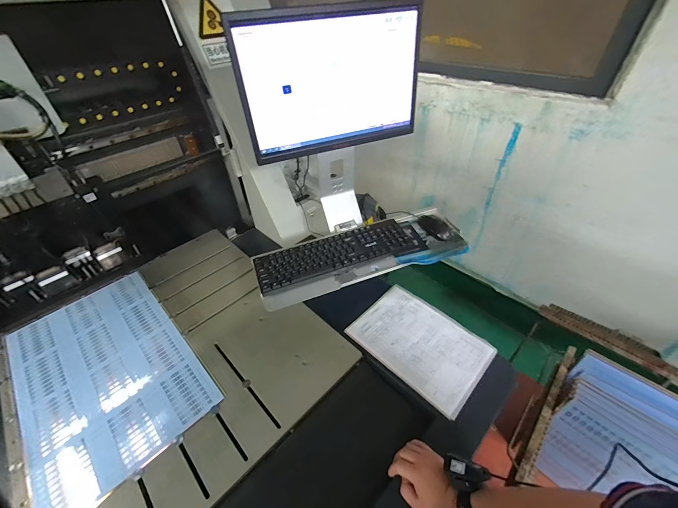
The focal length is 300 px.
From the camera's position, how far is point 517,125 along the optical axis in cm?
119.9

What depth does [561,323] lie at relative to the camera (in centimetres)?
113.7

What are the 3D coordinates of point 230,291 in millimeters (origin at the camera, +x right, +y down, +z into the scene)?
(-324, 111, 884)

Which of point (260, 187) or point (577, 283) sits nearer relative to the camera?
point (260, 187)

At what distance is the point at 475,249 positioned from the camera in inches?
64.95

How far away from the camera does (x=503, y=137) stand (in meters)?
1.260

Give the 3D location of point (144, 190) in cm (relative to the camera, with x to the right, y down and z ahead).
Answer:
(-71.4, -23.3, 108.4)

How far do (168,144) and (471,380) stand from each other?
1.239m

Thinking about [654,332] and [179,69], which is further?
[654,332]

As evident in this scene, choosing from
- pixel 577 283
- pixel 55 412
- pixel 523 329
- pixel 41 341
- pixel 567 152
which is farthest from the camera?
pixel 523 329

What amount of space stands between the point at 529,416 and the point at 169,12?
49.95 inches

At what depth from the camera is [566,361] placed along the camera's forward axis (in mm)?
739

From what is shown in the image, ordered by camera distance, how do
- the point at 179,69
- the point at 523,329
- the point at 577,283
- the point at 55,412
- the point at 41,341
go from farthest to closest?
the point at 523,329, the point at 577,283, the point at 179,69, the point at 41,341, the point at 55,412

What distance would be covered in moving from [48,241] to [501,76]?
1688mm

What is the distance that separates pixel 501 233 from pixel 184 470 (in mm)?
1553

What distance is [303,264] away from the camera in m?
0.780

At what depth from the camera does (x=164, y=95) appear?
1033 millimetres

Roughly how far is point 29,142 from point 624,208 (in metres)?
1.906

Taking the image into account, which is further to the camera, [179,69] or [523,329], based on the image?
[523,329]

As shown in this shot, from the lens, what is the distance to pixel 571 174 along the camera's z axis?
1135 millimetres

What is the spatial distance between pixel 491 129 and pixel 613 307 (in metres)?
0.927

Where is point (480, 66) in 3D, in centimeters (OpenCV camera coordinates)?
(60.7, -80.4, 126.6)

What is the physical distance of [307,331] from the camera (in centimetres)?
76.4
